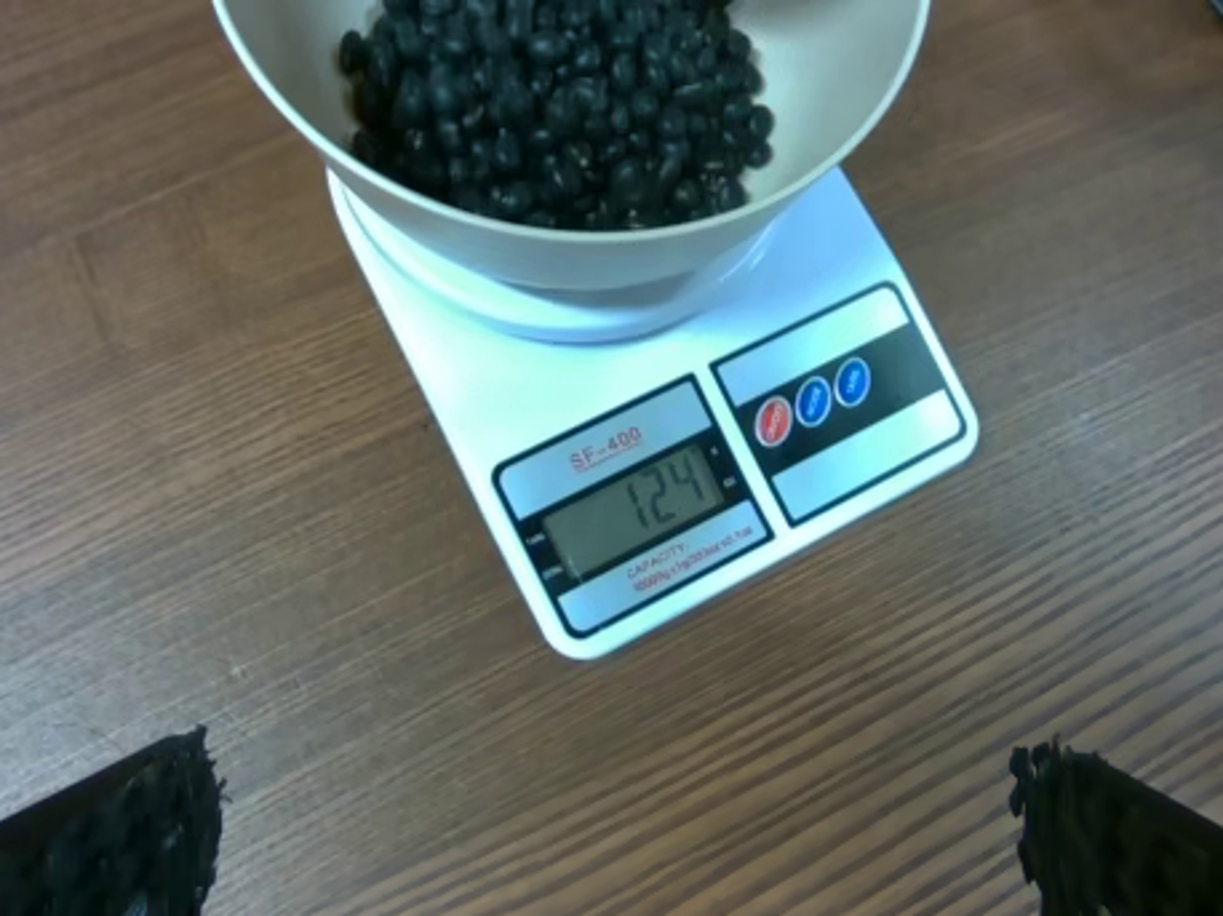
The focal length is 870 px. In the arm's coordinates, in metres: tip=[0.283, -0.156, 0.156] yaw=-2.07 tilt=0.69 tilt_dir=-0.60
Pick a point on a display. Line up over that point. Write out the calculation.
Display: pixel (666, 495)
Going straight down, the gripper lands at: (591, 727)
Offset right in the image ≈ 0.020 m
Offset up in the image ≈ 0.066 m
Image right, in the arm's axes = (cos(yaw), sin(yaw)) = (cos(-2.07), sin(-2.07)) = (-0.479, -0.878)
Image up, in the arm's axes = (-sin(yaw), cos(yaw)) = (0.878, -0.479)
Move = offset right × image right + offset up × image up = 0.020 × (-0.479, -0.878) + 0.066 × (0.878, -0.479) = (0.048, -0.049) m
New position = tip + move = (0.283, -0.156) + (0.048, -0.049) = (0.331, -0.205) m
Distance to move = √(0.048² + (-0.049)²) = 0.069 m
Lined up before moving (within 0.02 m)? 0.069 ≥ 0.02, so no
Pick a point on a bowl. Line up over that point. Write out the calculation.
Bowl: pixel (837, 44)
Going straight down, the gripper lands at: (591, 727)
Offset right in the image ≈ 0.061 m
Offset up in the image ≈ 0.183 m
Image right, in the arm's axes = (cos(yaw), sin(yaw)) = (cos(-2.07), sin(-2.07)) = (-0.479, -0.878)
Image up, in the arm's axes = (-sin(yaw), cos(yaw)) = (0.878, -0.479)
Move = offset right × image right + offset up × image up = 0.061 × (-0.479, -0.878) + 0.183 × (0.878, -0.479) = (0.131, -0.141) m
New position = tip + move = (0.283, -0.156) + (0.131, -0.141) = (0.414, -0.297) m
Distance to move = √(0.131² + (-0.141)²) = 0.192 m
Lined up before moving (within 0.02 m)? 0.192 ≥ 0.02, so no
